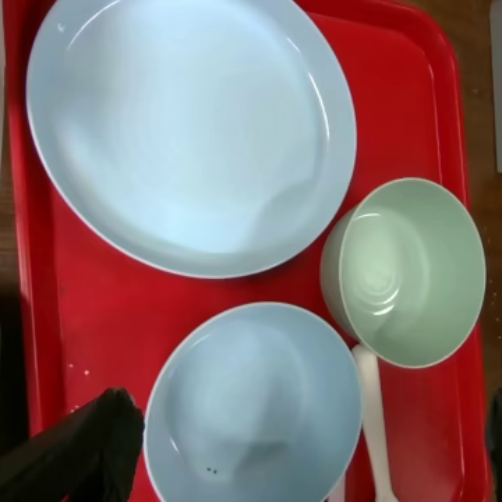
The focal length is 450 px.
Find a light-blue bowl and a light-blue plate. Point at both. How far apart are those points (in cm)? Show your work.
Light-blue bowl: pixel (255, 406), depth ≈ 27.4 cm
Light-blue plate: pixel (190, 127), depth ≈ 26.3 cm
Difference across the image ≈ 17.0 cm
Depth difference = 27.4 - 26.3 = 1.1 cm
Straight-line distance = sqrt(difference across the image^2 + depth difference^2) = sqrt(17.0^2 + 1.1^2) = 17.0 cm
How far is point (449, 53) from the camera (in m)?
0.35
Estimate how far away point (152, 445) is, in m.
0.23
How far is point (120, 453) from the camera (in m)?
0.09
